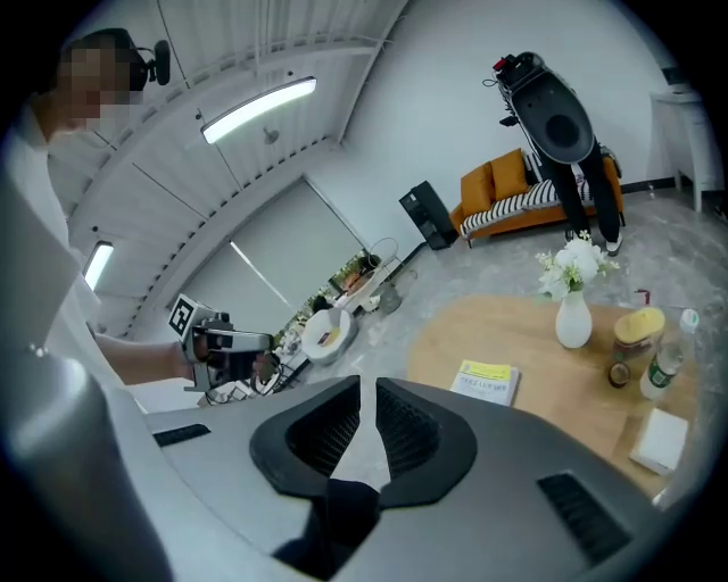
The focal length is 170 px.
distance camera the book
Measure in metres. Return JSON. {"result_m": 0.40}
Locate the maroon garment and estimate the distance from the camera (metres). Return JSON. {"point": null, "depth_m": null}
